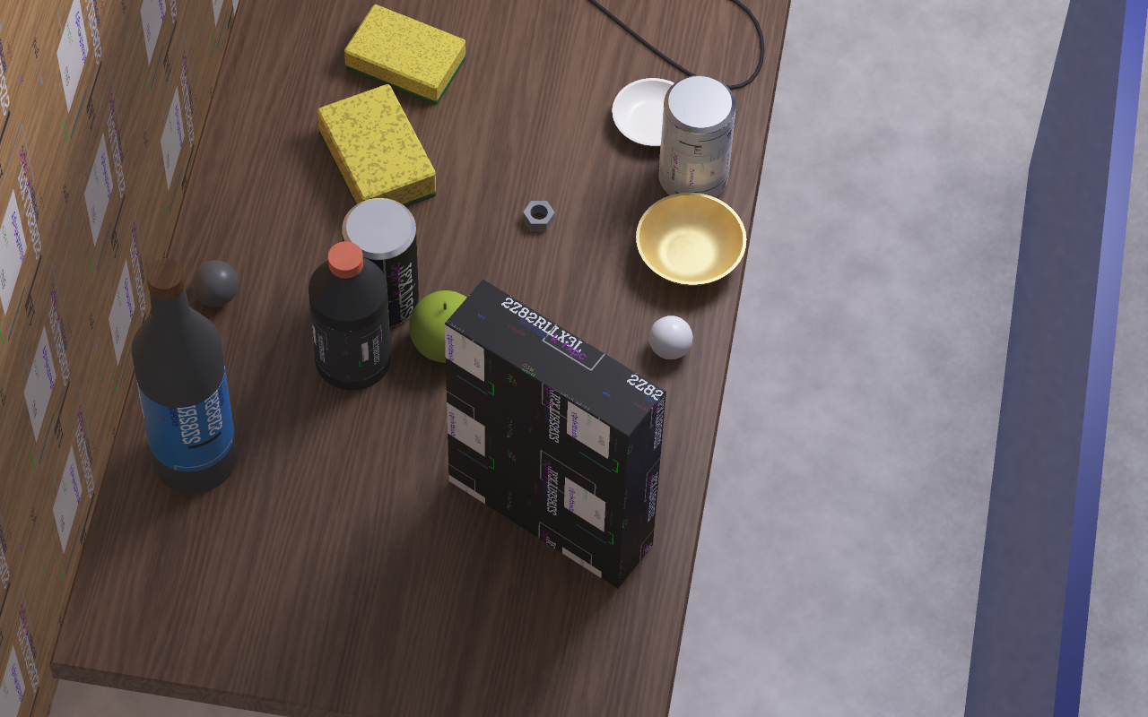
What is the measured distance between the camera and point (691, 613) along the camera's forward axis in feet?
12.181

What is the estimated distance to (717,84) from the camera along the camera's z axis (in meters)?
2.947

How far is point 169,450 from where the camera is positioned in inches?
109.88

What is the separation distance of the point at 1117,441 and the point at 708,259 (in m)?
1.023

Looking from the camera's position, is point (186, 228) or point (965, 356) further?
point (965, 356)

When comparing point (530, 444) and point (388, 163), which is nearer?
point (530, 444)

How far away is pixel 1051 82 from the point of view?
12.688ft

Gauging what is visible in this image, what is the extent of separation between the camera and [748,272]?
12.992 ft

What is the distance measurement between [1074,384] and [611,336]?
0.423 meters

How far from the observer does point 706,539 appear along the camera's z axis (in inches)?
148.19

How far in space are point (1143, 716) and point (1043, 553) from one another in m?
0.807

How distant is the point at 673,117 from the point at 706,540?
943 millimetres

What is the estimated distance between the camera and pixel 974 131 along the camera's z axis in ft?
13.379

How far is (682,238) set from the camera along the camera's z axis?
2.999 m

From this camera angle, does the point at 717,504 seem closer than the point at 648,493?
No

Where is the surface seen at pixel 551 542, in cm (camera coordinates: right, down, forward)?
(-2.0, 16.2, 282.5)

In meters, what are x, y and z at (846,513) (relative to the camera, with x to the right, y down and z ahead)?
(0.321, 0.182, 3.786)
